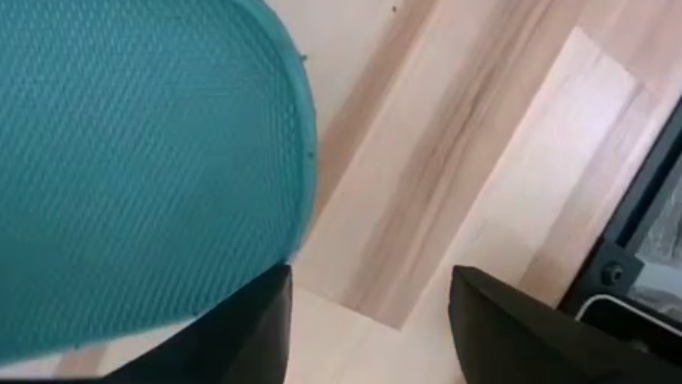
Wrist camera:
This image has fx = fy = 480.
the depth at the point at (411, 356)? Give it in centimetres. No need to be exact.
It's about 16 centimetres away.

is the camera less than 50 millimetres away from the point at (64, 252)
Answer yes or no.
no

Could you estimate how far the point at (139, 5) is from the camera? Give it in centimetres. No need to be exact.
Depth: 10 centimetres.

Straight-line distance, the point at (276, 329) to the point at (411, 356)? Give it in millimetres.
They're about 89 millimetres apart.

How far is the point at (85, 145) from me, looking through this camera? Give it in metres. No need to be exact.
Estimated at 0.10 metres.

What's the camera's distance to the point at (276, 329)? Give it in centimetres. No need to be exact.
9 centimetres, roughly.

